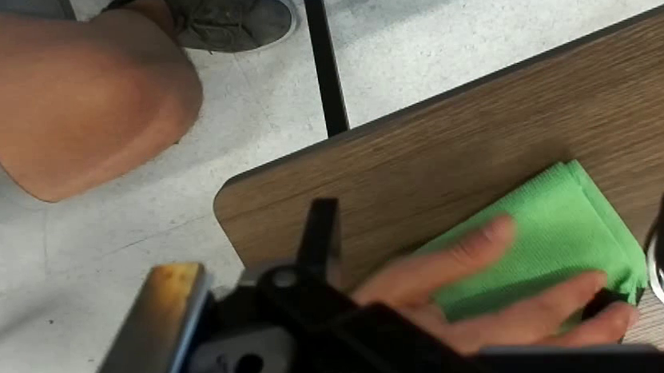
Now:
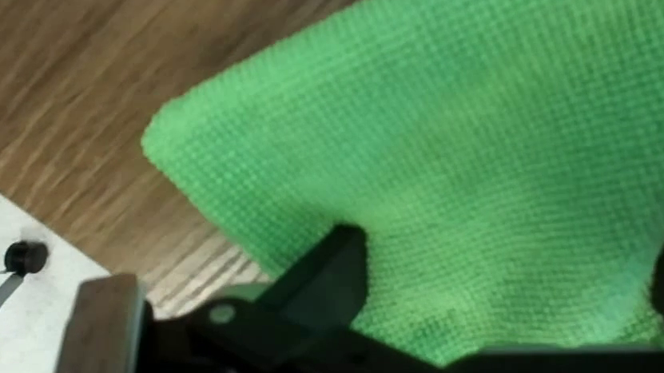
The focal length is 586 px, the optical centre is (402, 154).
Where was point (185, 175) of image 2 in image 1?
hidden
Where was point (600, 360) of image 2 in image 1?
on the gripper
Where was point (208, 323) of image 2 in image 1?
on the gripper
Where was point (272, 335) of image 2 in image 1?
on the gripper
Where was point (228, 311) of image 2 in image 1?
on the gripper
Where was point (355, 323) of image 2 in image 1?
on the gripper
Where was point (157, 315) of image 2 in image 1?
on the gripper
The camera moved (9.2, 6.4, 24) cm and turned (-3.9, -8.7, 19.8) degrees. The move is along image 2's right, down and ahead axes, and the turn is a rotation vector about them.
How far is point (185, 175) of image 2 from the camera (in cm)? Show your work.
In image 1: hidden, so can't triangulate
Depth ≈ 13.4 cm
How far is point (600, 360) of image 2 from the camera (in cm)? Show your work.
In image 1: it moves with the camera, so can't triangulate
Depth ≈ 9.4 cm
